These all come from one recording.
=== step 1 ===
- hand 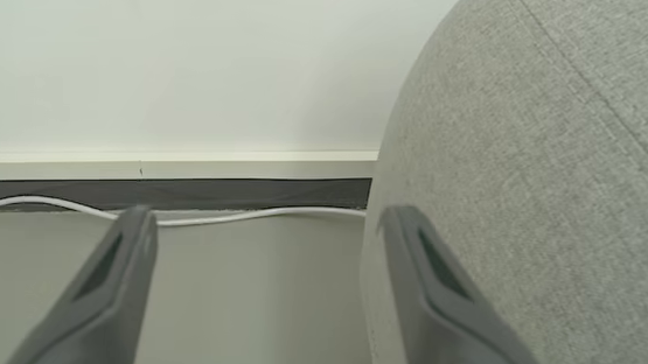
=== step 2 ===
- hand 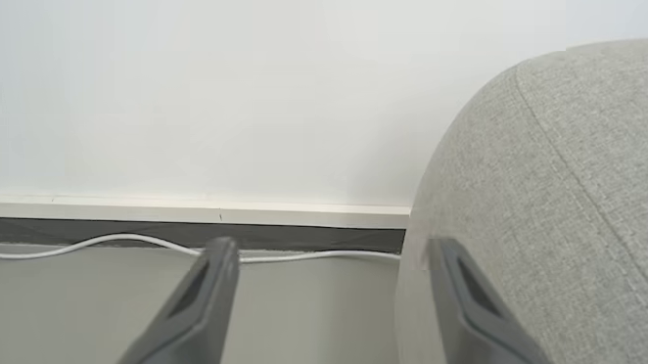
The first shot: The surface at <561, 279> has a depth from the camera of 168 mm.
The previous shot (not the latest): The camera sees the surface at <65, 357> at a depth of 75 mm.
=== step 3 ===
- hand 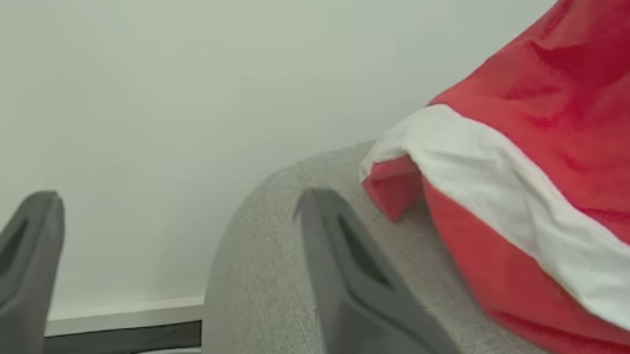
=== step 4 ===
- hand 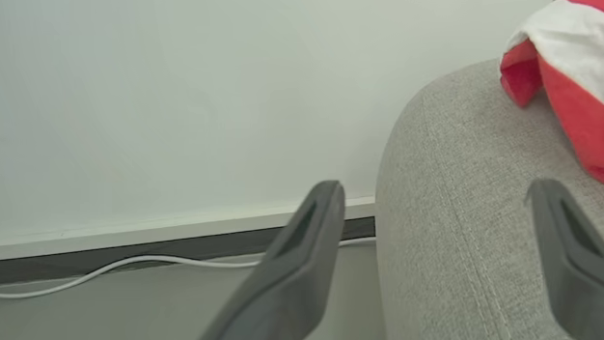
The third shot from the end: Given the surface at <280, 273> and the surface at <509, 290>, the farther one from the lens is the surface at <280, 273>.
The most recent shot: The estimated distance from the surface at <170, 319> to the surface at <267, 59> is 322 mm.
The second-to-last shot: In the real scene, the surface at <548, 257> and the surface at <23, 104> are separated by 406 mm, point to point.
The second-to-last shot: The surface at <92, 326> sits 616 mm from the camera.
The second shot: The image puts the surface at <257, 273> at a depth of 544 mm.
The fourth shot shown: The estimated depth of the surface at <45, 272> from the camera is 704 mm.
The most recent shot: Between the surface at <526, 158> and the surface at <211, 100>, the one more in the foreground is the surface at <526, 158>.
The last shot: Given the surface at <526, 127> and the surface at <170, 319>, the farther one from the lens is the surface at <170, 319>.
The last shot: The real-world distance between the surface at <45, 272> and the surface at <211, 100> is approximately 342 mm.
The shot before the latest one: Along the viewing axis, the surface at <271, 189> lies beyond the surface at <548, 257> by 157 mm.
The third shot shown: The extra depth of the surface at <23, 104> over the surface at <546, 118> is 192 mm.
